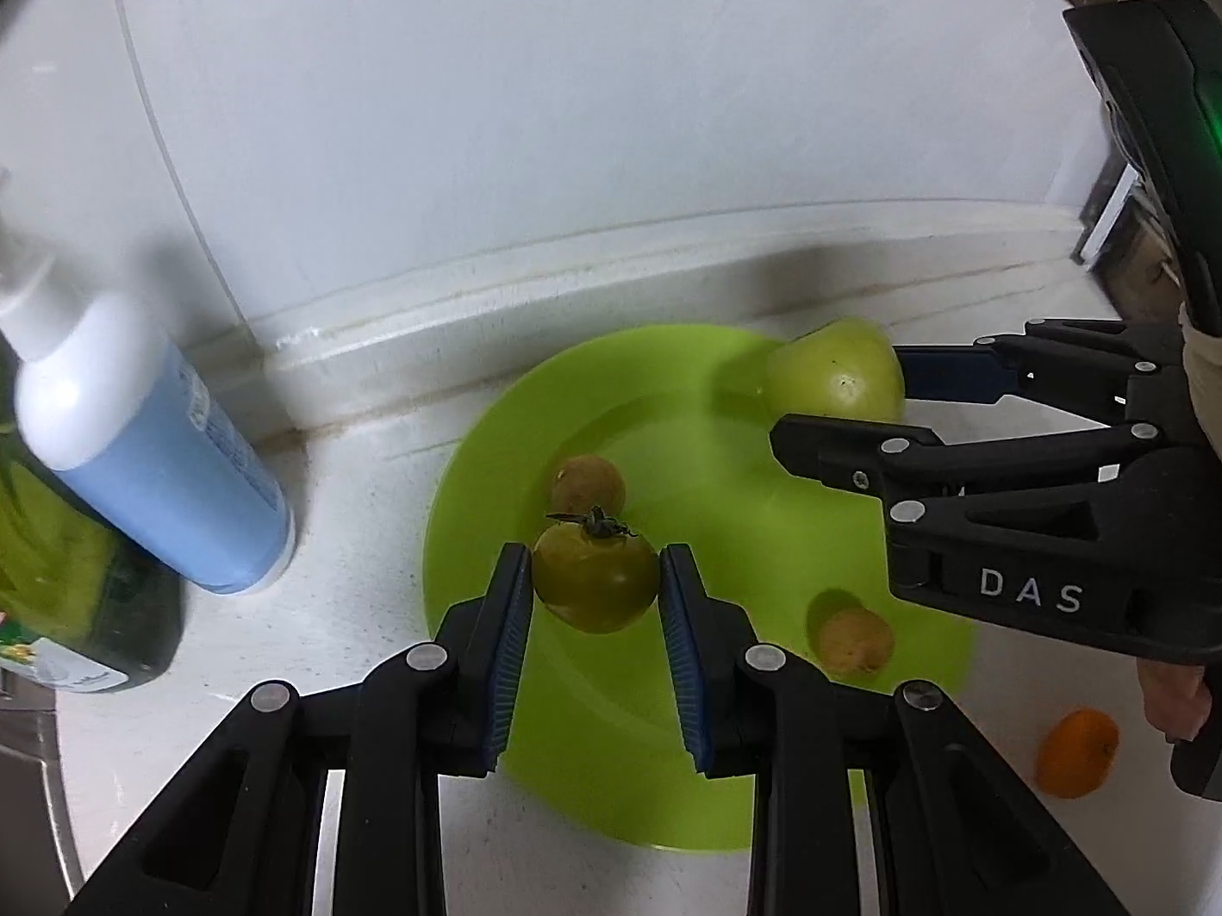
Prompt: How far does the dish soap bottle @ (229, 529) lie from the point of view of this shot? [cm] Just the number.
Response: 14.9

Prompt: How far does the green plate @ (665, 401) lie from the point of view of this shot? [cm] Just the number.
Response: 23.2

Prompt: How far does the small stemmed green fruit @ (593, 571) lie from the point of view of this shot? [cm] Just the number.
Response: 10.6

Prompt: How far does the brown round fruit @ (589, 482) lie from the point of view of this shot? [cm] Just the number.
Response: 18.6

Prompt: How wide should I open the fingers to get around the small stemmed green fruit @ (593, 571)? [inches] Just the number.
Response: 1.1

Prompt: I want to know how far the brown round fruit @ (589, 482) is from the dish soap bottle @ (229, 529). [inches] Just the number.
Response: 5.1

